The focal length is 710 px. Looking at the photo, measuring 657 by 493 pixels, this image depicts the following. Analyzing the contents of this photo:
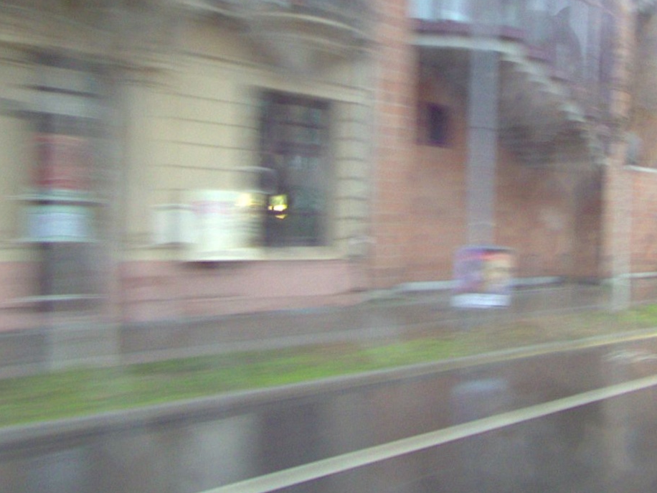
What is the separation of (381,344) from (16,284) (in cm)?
457

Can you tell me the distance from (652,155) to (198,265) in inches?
650

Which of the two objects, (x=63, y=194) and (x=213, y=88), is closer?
(x=63, y=194)

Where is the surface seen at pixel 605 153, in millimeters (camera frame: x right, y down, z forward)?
(6381, -2070, 16235)

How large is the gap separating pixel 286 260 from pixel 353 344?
3.14m

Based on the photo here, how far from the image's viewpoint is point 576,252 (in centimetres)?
1910

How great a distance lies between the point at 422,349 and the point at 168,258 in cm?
397

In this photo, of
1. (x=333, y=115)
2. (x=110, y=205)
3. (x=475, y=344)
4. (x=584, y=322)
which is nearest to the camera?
(x=475, y=344)

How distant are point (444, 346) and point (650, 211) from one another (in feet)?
50.1

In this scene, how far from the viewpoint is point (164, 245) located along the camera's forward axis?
10.4m

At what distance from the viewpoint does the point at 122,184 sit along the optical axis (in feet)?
32.8

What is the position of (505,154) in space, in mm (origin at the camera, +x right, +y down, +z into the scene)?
(4288, -2141, 17145)

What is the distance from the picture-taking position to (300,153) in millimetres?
12377

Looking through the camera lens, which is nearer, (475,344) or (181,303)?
(475,344)

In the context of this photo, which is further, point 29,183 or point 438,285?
point 438,285

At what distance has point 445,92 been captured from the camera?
620 inches

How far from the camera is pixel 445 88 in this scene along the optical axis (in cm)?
1573

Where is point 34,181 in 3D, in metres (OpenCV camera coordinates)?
(-3.97, -0.85, 9.70)

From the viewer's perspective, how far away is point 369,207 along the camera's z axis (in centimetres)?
1294

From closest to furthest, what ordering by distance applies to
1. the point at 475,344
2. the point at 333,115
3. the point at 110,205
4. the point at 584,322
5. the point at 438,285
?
the point at 475,344 < the point at 110,205 < the point at 584,322 < the point at 333,115 < the point at 438,285

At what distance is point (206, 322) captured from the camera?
33.5ft

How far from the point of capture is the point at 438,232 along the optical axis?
51.9 feet

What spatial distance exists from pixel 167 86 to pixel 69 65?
1328mm
